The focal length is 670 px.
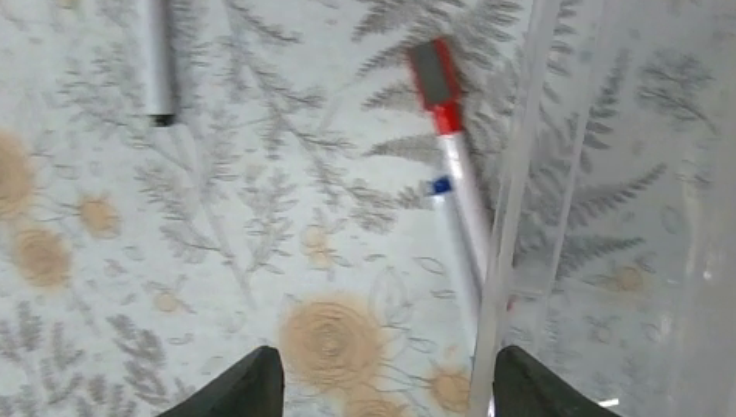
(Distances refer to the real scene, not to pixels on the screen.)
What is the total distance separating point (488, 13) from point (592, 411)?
0.597 ft

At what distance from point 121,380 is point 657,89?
0.26 meters

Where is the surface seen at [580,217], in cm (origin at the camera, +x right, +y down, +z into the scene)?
(8.1, 0.4, 25.3)

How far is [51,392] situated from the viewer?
0.32 metres

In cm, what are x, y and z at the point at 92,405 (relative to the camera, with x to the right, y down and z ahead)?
(-13.3, 9.5, 31.9)

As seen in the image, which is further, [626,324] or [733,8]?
[626,324]

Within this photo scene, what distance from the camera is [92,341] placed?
313 millimetres

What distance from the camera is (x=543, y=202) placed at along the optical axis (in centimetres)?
25.5

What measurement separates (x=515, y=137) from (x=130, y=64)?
15.9 cm

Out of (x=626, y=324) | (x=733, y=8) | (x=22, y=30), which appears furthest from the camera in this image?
(x=22, y=30)

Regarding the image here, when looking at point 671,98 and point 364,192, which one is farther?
point 364,192

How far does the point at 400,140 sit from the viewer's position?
26.4 centimetres

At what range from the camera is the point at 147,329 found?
305 mm

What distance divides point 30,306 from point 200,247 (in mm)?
96

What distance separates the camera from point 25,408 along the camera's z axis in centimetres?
32.8

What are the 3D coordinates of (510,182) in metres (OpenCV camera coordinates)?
(0.055, -0.010, 0.257)

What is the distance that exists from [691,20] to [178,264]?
22.3cm

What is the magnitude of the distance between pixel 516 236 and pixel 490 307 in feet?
0.10

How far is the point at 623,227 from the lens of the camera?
0.25m

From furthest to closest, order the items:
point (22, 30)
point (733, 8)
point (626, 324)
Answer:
point (22, 30) → point (626, 324) → point (733, 8)

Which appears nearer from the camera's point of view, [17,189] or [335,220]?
[335,220]

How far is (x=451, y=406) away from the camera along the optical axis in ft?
0.91

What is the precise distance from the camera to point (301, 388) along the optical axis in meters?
0.29
